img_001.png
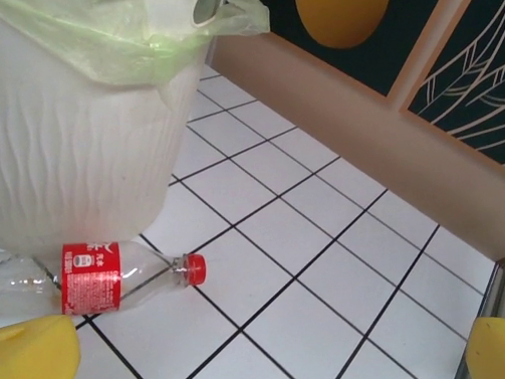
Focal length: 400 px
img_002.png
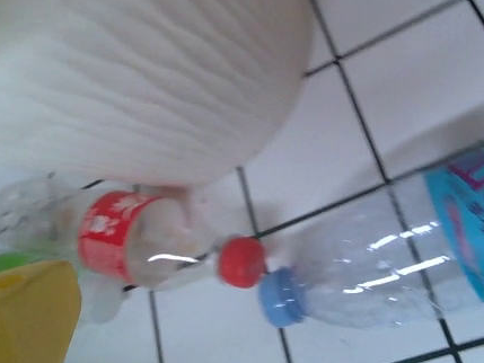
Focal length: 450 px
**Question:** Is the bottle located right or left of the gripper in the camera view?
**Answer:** right

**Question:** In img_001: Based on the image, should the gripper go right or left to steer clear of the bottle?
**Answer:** right

